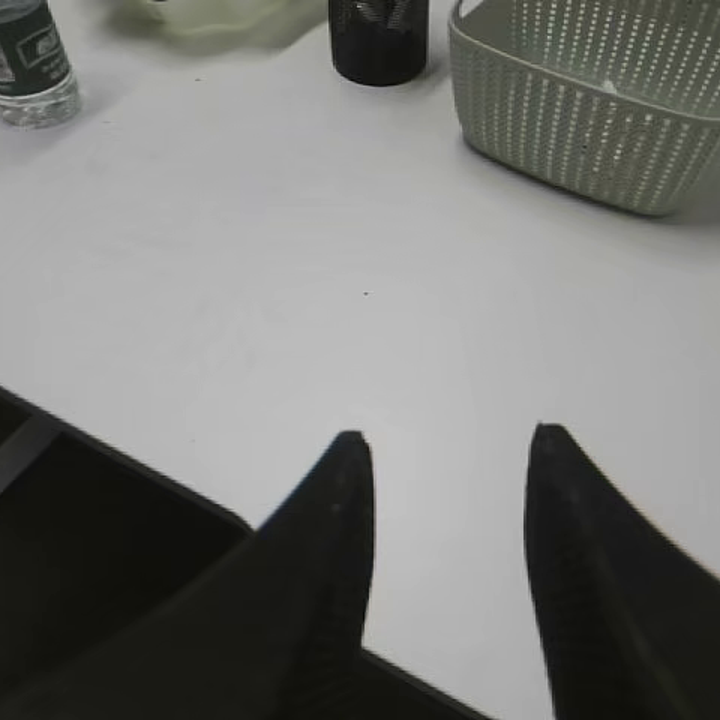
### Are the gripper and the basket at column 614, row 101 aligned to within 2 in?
no

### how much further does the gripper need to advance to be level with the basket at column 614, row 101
34.5 cm

